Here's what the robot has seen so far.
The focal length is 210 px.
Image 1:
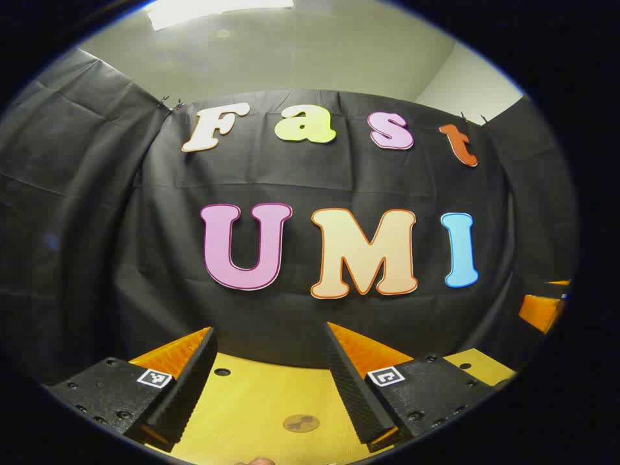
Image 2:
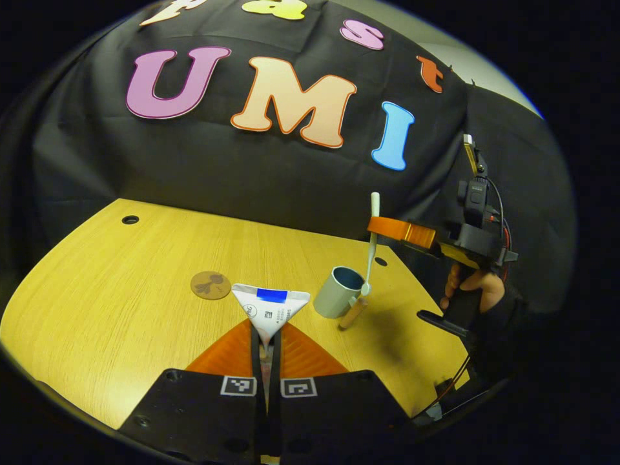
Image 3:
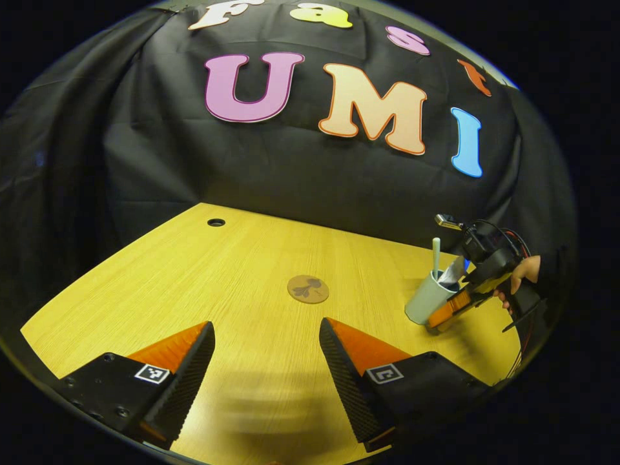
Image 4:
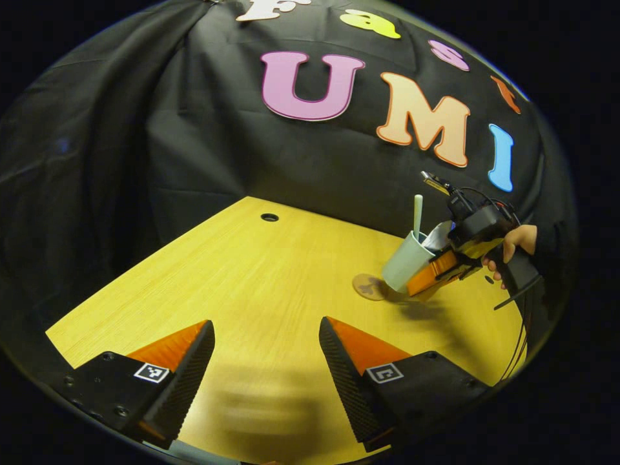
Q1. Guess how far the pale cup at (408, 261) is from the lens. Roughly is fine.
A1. 13 in

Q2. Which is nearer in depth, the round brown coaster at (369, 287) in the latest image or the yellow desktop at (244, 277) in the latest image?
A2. The yellow desktop

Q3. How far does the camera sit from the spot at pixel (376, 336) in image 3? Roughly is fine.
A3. 12 in

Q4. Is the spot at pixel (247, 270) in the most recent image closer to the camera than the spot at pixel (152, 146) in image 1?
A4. Yes

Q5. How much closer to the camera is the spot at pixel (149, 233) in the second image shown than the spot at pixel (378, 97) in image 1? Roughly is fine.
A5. 14 in

